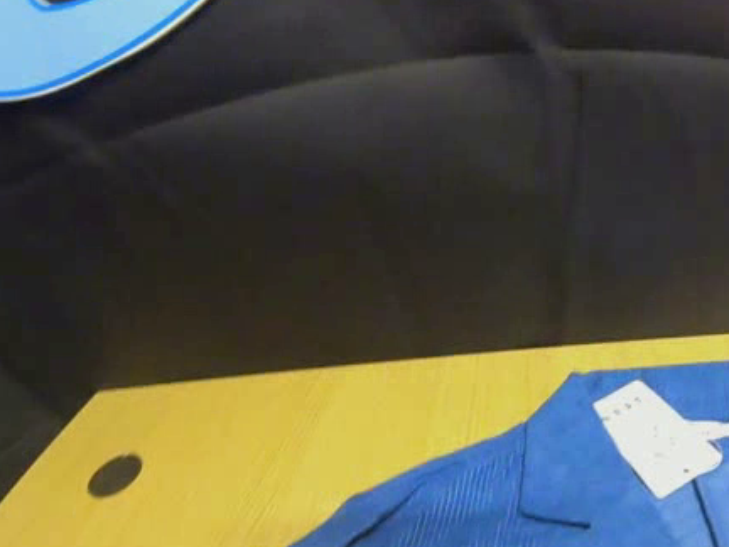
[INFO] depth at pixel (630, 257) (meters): 0.362
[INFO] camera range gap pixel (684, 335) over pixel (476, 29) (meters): 0.078
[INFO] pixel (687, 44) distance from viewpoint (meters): 0.272
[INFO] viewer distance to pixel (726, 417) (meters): 0.279
